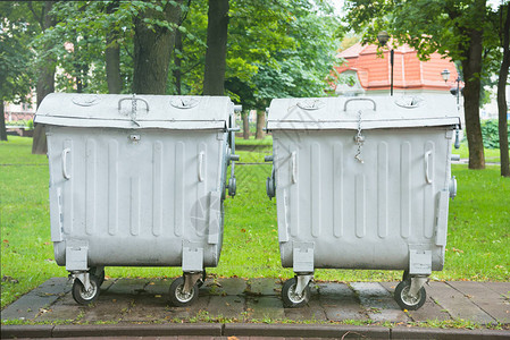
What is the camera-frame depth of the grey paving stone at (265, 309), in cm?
526.8
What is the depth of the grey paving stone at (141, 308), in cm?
522.7
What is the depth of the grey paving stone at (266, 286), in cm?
604.7
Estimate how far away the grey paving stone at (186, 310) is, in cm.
520.7
